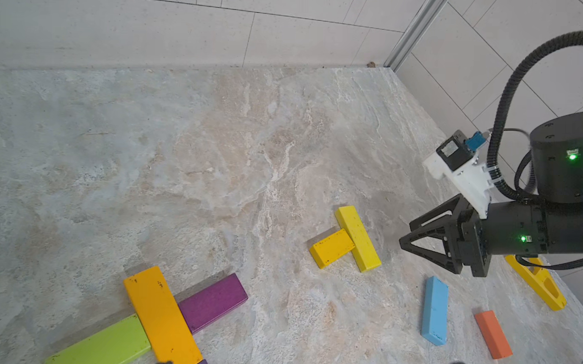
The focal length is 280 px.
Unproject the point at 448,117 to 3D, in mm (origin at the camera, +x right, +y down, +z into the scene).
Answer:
(397, -149, 703)

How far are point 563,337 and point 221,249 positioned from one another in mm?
600

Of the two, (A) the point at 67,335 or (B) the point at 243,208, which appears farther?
(B) the point at 243,208

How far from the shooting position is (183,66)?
46.9 cm

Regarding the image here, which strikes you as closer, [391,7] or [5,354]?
[5,354]

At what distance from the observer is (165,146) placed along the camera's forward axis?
0.351m

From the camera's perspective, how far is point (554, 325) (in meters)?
0.451

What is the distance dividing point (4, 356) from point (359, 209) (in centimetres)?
37.9

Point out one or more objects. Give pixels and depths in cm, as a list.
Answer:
- amber block (160, 314): 23.7 cm
- lime block (97, 355): 20.8 cm
- purple crossbar block (213, 302): 25.8 cm

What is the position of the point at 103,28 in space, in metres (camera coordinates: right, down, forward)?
(-0.224, -0.171, 0.380)

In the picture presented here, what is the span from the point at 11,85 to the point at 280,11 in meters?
0.359

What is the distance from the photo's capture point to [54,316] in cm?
22.5

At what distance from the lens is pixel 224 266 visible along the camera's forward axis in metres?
0.294

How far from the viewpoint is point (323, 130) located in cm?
48.8

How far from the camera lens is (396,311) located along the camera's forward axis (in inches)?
13.45

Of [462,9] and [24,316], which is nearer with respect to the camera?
[24,316]

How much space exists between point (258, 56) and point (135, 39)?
0.195 metres

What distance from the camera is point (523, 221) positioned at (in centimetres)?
26.9
